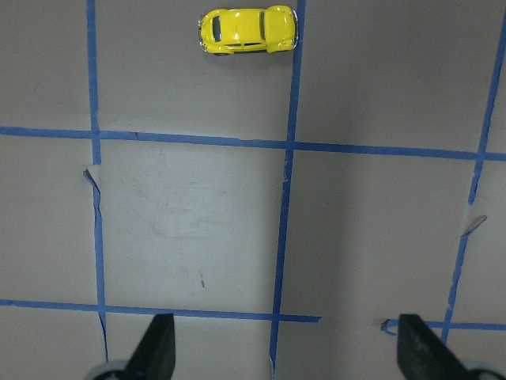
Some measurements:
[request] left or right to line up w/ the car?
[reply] Left.
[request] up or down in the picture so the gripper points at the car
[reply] Up.
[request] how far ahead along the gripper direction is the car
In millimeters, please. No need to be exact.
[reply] 266mm.
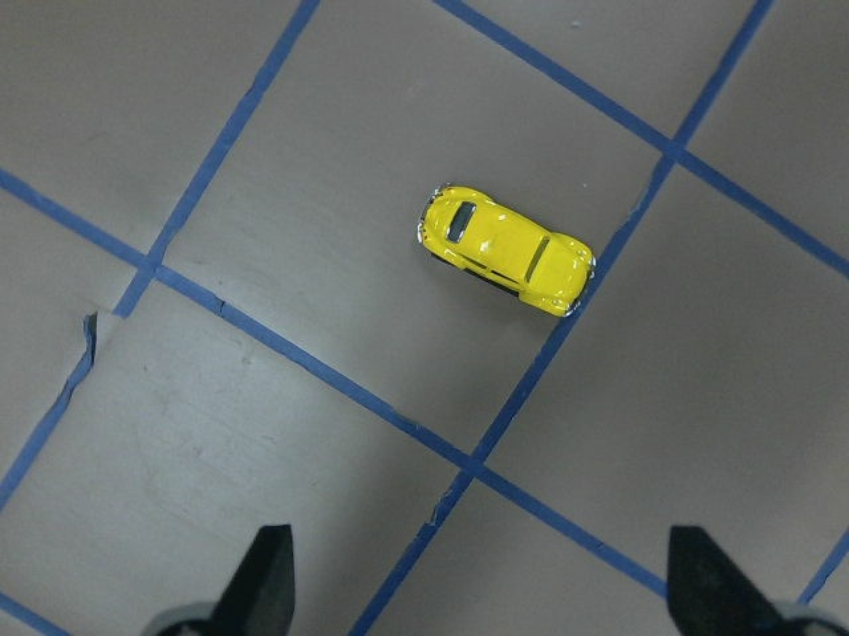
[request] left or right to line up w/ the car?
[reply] Right.
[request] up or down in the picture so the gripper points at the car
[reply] Up.
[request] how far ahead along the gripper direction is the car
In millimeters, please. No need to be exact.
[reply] 216mm.
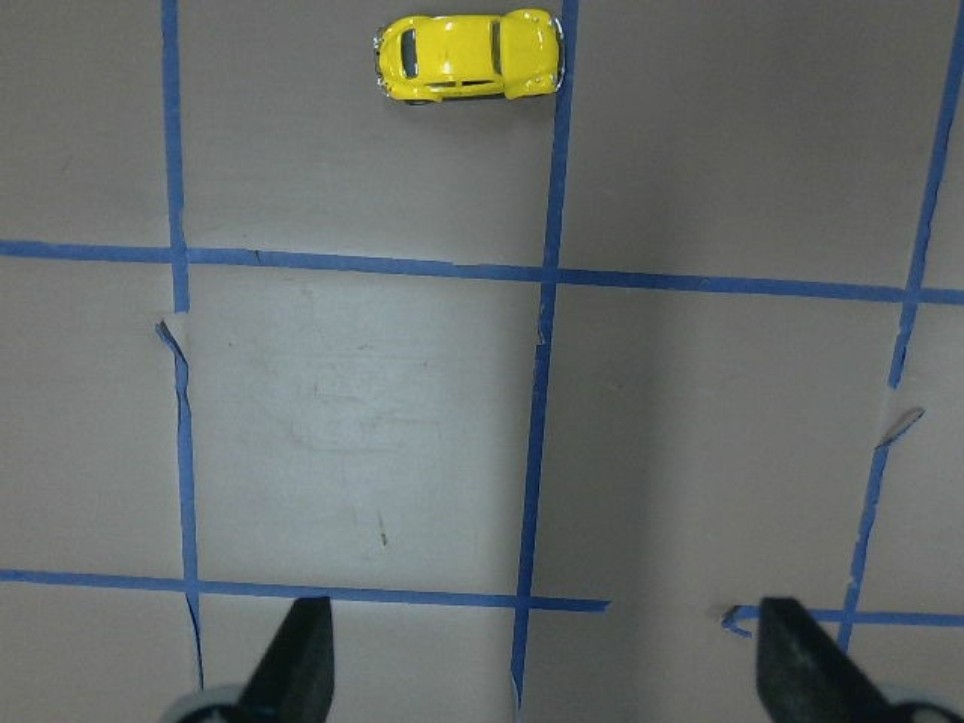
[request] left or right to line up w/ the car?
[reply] Left.
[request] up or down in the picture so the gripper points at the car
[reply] Up.
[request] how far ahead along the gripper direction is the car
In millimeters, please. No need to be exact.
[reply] 266mm.
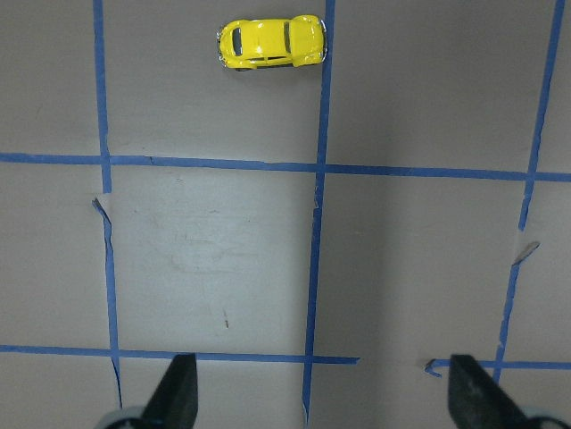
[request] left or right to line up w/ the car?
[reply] Left.
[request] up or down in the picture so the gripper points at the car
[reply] Up.
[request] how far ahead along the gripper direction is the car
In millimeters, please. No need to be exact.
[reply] 275mm.
